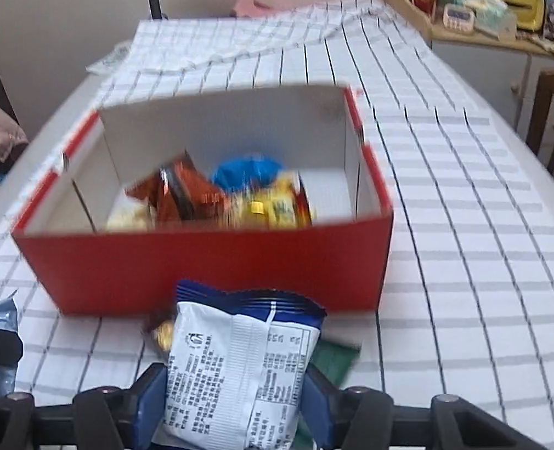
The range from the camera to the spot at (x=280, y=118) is 431 mm.
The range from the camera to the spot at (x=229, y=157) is 460 mm.
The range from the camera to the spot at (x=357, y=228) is 253 mm.
